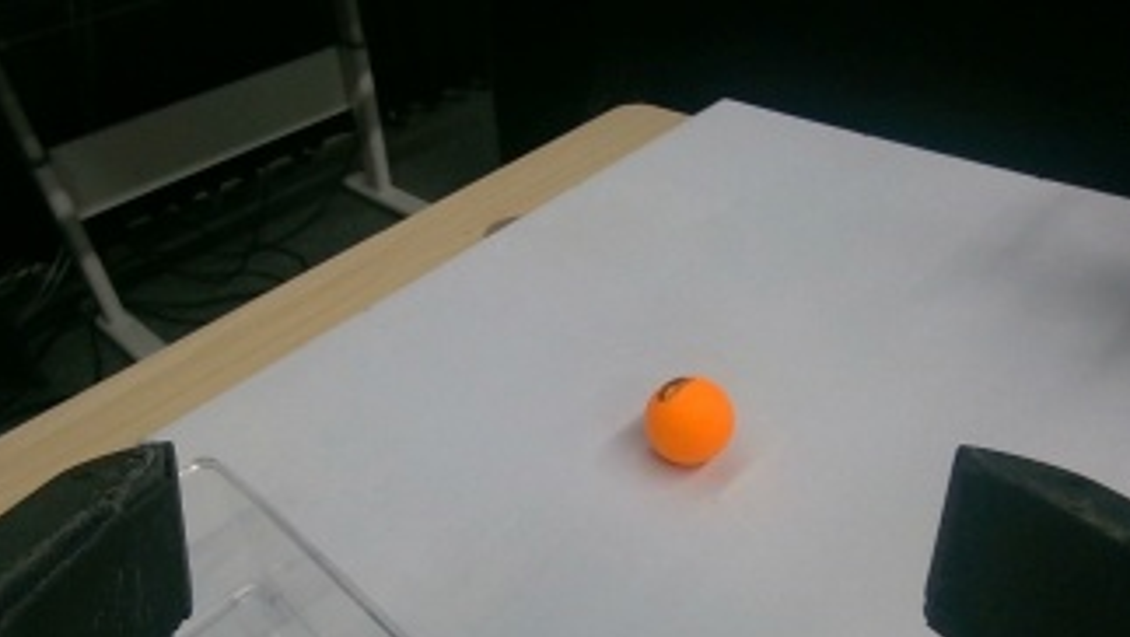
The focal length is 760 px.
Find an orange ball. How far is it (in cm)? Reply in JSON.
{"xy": [687, 411], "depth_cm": 33.9}
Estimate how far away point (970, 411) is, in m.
0.38
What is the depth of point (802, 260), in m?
0.49
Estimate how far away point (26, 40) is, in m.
1.47
